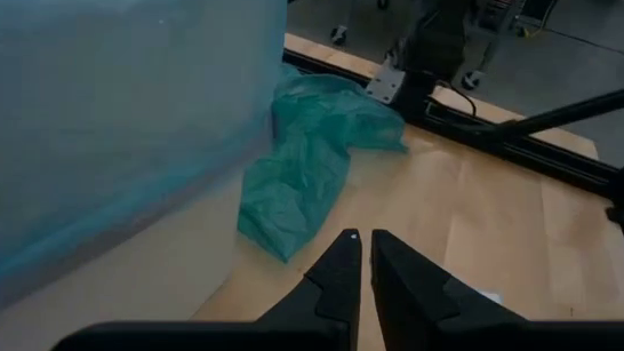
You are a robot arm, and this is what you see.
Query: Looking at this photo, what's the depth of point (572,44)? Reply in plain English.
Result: Close to 366.9 centimeters.
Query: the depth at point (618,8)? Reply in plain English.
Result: 480.6 centimeters or so.
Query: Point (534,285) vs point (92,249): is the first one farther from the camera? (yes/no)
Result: yes
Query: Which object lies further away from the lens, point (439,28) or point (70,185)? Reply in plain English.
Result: Point (439,28) is further away.
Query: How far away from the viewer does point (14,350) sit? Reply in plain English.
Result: 16.8 centimeters, roughly.
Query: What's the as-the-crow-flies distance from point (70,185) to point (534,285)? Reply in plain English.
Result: Estimated: 45.4 centimeters.
